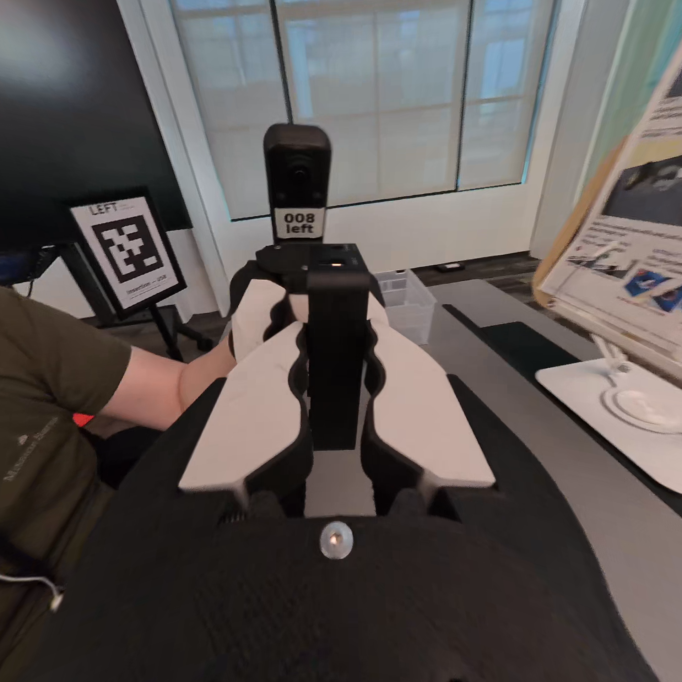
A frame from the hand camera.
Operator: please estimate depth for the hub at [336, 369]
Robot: Close to 12.9 centimeters.
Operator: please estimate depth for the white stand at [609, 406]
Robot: Close to 40.1 centimeters.
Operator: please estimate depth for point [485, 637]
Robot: Close to 4.0 centimeters.
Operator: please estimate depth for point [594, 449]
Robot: Close to 35.9 centimeters.
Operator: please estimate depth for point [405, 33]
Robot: Close to 228.6 centimeters.
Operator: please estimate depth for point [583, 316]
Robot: Close to 35.8 centimeters.
